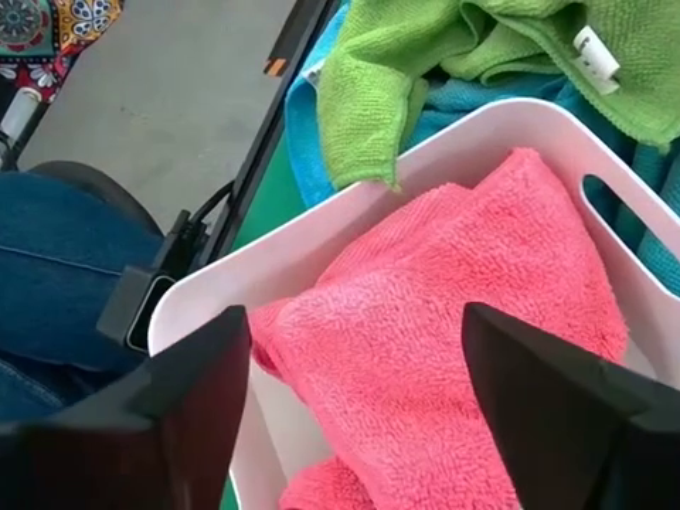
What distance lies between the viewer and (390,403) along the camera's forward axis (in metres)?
0.179

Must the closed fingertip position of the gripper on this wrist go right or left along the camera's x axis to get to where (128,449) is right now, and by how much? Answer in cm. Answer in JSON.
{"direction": "left", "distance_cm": 2.7}

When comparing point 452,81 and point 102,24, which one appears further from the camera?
point 102,24

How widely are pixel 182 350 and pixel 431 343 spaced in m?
0.117

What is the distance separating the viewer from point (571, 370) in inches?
2.87

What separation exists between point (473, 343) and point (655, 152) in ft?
0.459

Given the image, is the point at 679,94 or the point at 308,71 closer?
the point at 679,94

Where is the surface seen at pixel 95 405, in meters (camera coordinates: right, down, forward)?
(-0.034, 0.021, 0.061)

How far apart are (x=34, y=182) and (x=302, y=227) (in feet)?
1.475

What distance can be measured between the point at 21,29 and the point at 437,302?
2.251 metres

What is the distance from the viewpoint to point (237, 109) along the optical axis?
151.9cm

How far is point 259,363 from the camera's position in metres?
0.216

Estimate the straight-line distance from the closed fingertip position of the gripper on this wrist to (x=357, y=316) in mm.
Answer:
73

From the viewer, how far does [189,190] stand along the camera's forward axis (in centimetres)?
145.7

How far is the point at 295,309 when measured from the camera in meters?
0.189

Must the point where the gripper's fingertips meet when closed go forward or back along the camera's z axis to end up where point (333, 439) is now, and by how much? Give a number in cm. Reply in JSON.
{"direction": "forward", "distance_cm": 6.0}

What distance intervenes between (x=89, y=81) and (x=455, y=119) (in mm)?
2034

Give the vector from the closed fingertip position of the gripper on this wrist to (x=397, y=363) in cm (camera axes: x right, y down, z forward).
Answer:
(1.8, 2.3, 6.8)

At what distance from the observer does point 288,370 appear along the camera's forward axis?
7.57 inches

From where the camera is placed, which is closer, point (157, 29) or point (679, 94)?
point (679, 94)

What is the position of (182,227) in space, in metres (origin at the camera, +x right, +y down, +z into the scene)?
(-0.093, -0.016, 0.266)

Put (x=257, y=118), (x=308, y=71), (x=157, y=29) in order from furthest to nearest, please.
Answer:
1. (x=157, y=29)
2. (x=257, y=118)
3. (x=308, y=71)

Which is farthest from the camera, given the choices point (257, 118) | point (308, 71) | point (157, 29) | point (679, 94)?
point (157, 29)

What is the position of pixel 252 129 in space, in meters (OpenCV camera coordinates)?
(-0.282, -0.404, 1.468)

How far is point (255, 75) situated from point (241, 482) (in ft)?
5.090

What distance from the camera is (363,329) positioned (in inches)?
7.12

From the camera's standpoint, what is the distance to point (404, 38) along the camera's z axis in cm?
22.1
